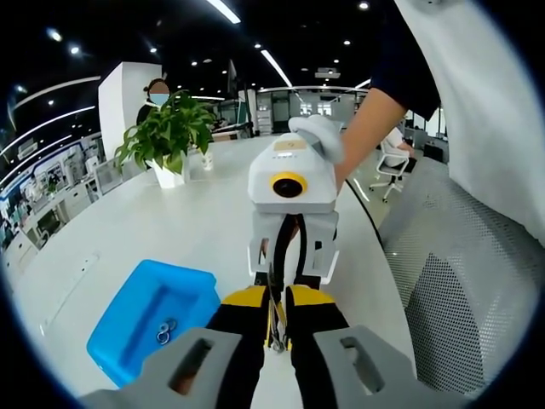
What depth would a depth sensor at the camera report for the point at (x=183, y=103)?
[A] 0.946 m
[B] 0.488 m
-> [B] 0.488 m
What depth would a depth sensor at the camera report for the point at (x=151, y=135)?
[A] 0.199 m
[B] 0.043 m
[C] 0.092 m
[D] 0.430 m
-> [D] 0.430 m
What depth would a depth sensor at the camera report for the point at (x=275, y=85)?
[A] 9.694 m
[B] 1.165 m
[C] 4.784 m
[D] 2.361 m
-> [C] 4.784 m
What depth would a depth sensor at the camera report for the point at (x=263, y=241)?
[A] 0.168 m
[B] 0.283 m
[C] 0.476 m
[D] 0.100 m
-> [A] 0.168 m
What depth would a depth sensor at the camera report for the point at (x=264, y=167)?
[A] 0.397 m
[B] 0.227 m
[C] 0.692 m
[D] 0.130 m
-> [D] 0.130 m
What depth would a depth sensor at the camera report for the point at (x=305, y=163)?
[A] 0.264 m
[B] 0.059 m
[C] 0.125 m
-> [C] 0.125 m
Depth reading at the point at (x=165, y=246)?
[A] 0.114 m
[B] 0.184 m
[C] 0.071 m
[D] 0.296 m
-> [D] 0.296 m
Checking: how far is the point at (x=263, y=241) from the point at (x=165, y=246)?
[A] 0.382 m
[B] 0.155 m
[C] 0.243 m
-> [C] 0.243 m
